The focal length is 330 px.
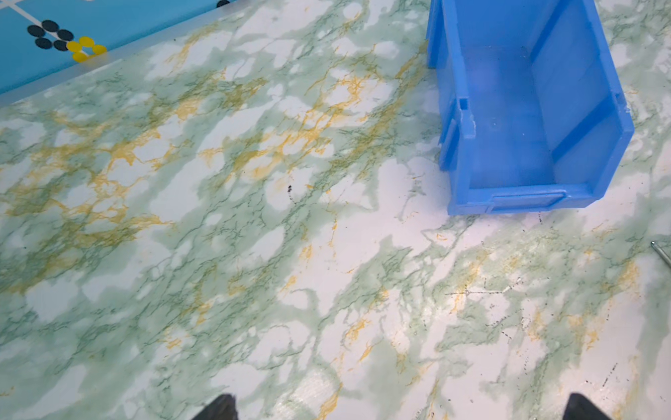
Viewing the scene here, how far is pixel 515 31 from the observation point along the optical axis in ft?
1.305

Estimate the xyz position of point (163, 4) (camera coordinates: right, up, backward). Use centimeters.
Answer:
(-21.5, 24.7, -48.8)

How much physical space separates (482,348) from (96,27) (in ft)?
1.889

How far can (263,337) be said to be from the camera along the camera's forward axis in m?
0.348

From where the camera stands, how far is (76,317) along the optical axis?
378 millimetres

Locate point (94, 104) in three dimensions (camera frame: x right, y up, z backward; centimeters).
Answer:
(-27.6, 11.4, -45.6)

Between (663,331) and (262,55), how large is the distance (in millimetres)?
552

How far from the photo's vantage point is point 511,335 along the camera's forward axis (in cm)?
31.3

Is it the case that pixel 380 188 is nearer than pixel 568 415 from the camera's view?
No

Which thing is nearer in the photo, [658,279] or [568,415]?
[568,415]

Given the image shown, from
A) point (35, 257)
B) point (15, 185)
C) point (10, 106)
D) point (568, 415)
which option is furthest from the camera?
point (10, 106)

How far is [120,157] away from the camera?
42.9 centimetres

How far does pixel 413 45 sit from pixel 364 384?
15.38 inches

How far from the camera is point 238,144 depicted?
0.419m

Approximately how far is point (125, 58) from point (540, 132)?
1.712ft

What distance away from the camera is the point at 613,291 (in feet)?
1.018

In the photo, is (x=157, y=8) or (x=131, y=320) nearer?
(x=131, y=320)

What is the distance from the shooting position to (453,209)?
0.319 m

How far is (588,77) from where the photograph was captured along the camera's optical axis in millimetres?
296

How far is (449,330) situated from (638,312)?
0.204 m

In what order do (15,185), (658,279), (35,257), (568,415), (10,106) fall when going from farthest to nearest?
(10,106)
(15,185)
(35,257)
(658,279)
(568,415)

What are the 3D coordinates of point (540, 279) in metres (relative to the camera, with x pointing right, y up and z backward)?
(0.222, -0.070, -0.325)

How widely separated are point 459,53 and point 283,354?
1.036 ft
